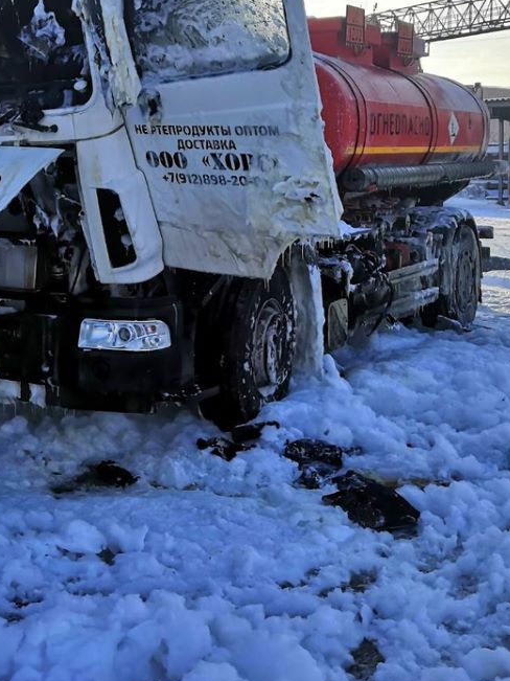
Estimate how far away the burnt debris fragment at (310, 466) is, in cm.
451.6
